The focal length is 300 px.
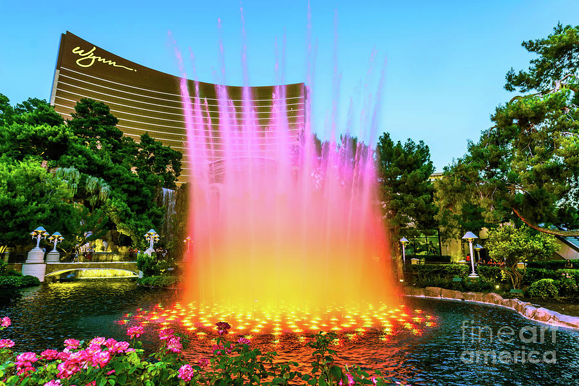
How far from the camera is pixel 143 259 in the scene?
66.1 ft

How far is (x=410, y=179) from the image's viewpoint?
773 inches

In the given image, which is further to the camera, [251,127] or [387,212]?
[387,212]

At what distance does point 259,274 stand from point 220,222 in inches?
143

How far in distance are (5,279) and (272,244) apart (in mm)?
14912

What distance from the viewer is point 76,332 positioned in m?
7.57

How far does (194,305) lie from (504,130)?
16.4 meters

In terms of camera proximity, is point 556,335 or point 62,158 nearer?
point 556,335

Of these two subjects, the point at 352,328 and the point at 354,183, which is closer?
the point at 352,328

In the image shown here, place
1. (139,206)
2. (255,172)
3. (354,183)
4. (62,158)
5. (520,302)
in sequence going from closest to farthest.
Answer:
1. (520,302)
2. (255,172)
3. (354,183)
4. (62,158)
5. (139,206)

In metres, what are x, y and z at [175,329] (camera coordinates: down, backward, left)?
(3.59, -7.79, 2.99)

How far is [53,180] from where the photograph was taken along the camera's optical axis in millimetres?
22141

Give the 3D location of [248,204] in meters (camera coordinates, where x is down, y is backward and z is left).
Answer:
(0.54, -14.38, 2.01)

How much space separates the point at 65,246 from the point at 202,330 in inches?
868

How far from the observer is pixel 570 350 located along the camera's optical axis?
6156mm

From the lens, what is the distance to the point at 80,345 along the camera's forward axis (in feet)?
10.3

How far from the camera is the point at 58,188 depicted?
2209 centimetres

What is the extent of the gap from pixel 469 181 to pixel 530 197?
2987 mm

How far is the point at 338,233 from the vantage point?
47.1 feet

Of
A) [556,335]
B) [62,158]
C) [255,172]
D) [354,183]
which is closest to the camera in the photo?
[556,335]

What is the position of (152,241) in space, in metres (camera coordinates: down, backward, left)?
(4.62, -28.27, 13.00)

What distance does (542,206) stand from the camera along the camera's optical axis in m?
13.2

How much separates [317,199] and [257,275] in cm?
447
